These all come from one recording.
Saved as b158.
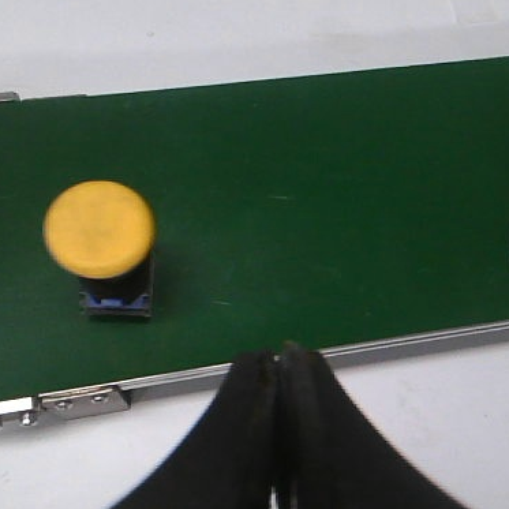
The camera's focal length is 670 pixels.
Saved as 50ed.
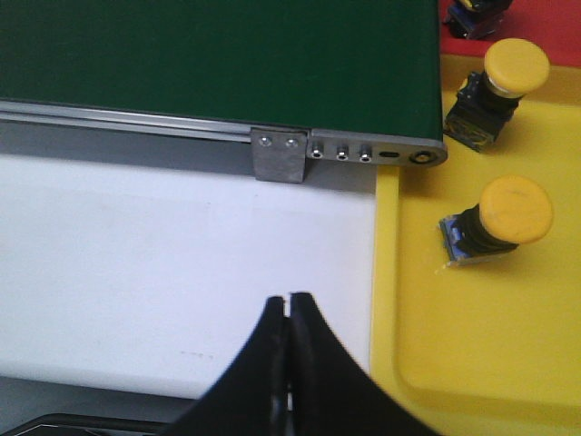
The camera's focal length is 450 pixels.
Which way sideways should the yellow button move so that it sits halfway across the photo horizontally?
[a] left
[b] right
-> a
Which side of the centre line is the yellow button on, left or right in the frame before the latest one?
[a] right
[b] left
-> b
